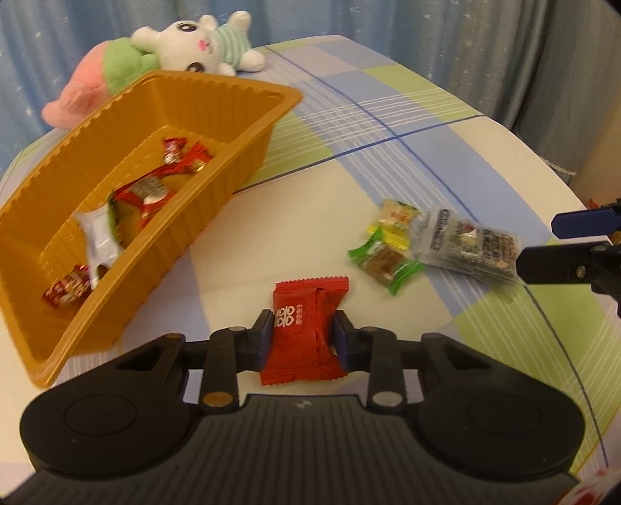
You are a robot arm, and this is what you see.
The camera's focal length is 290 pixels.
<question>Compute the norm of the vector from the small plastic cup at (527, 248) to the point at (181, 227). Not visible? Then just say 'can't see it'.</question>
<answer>can't see it</answer>
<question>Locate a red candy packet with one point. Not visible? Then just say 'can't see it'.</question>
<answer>(307, 307)</answer>
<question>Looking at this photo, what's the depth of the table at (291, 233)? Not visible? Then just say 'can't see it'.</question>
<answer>21.4 cm</answer>
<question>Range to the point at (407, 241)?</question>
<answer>19.3 cm</answer>
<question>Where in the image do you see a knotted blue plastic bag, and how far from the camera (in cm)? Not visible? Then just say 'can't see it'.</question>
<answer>can't see it</answer>
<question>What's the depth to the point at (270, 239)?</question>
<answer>21.1 cm</answer>
